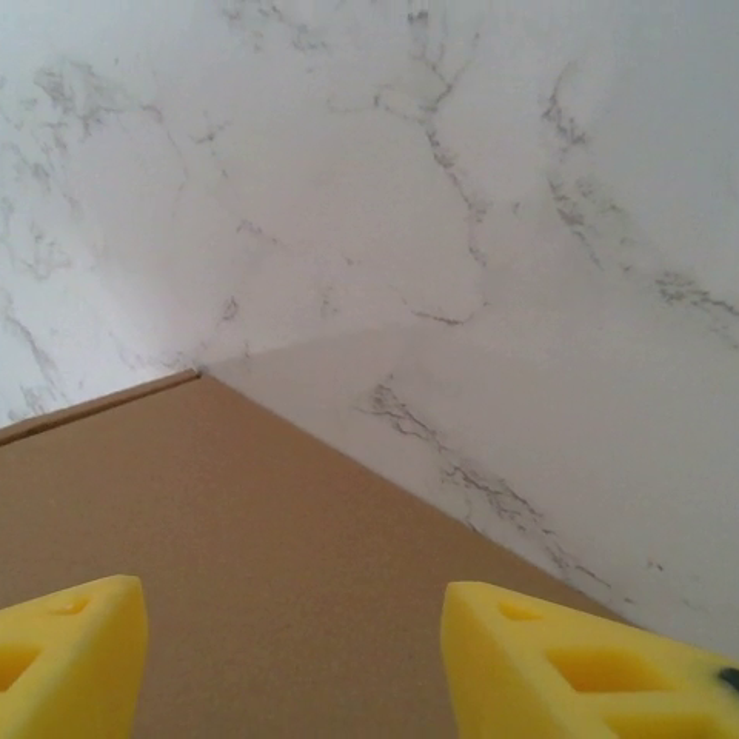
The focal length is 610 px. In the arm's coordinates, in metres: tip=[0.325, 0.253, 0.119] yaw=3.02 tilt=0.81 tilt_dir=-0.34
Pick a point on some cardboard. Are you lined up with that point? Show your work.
Cardboard: pixel (296, 573)
Where the gripper would land if it went straight down: (577, 433)
Gap right in the picture ≈ -0.051 m
Gap up in the picture ≈ -0.042 m
Picture right, in the arm's axes = (cos(yaw), sin(yaw)) = (cos(3.02), sin(3.02)) = (-0.993, 0.121)
Picture up, in the arm's axes = (-sin(yaw), cos(yaw)) = (-0.121, -0.993)
Move = gap right × picture right + gap up × picture up = -0.051 × (-0.993, 0.121) + (-0.042) × (-0.121, -0.993) = (0.056, 0.036) m
Goal = tip + move = (0.325, 0.253) + (0.056, 0.036) = (0.381, 0.289) m
Length of the move = √(0.056² + 0.036²) = 0.067 m
Lined up (within 0.02 m)? 0.067 ≥ 0.02, so no
